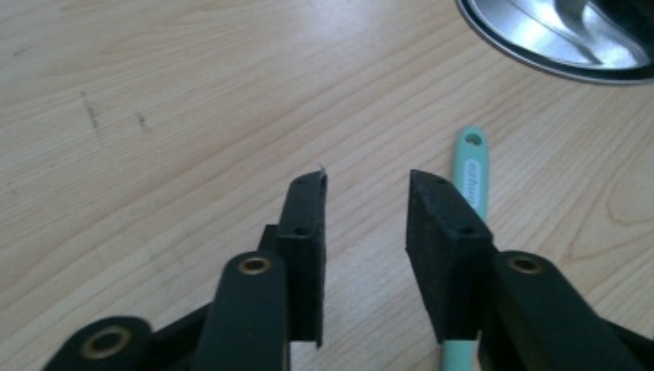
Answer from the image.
### So how much further back is the spot at pixel (339, 22) than the teal handle located at (471, 166), then? (Unit: inches) Answer in JSON.
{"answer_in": 2.4}

### So how much further back is the spot at pixel (366, 34) than the spot at pixel (572, 263), then? (Unit: inches) Answer in JSON.
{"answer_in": 2.8}

### Determine whether the spot at pixel (378, 161) or the spot at pixel (391, 34) is closer to the camera. Answer in JSON.
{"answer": "spot at pixel (378, 161)"}

